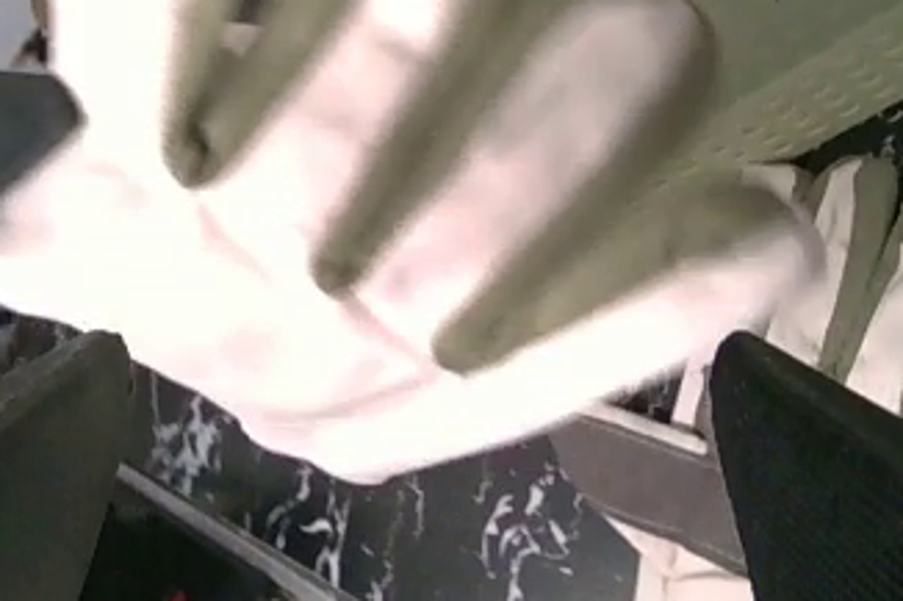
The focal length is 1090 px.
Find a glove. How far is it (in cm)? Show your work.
Position in the image: (403, 231)
Edges: (51, 37), (816, 253)
Size in the image = √((816 − 51)² + (253 − 37)²) = 795 px
Actual size ≈ 15.1 cm
Distance = focal length × actual size ÷ size in the image = 1090 × 15.1 ÷ 795 = 20.7 cm
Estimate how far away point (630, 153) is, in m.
0.18
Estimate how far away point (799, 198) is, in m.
0.45
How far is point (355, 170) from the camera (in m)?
0.19
